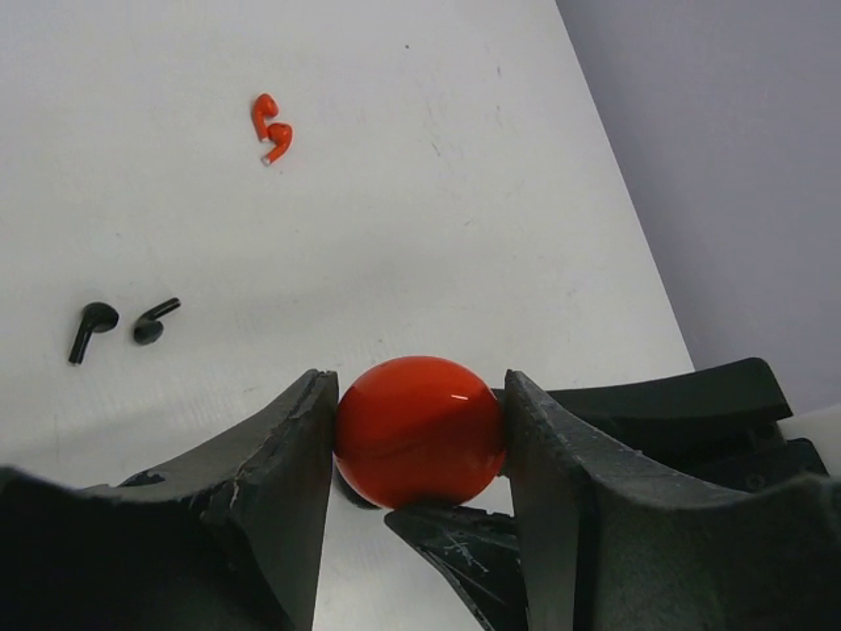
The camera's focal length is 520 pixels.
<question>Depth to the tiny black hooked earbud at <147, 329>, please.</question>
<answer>~267 millimeters</answer>
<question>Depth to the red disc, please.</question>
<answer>~137 millimeters</answer>
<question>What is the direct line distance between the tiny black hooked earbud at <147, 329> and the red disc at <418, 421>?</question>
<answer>~194 millimeters</answer>
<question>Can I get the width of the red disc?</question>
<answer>~45 millimeters</answer>
